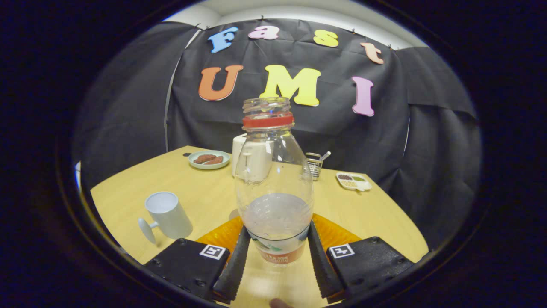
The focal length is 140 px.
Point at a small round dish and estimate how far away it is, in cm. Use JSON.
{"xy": [207, 167], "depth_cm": 52.7}
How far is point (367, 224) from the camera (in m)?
0.30
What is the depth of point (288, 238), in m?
0.10
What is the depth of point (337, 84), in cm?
66.7
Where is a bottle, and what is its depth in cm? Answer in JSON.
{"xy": [274, 183], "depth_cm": 8.8}
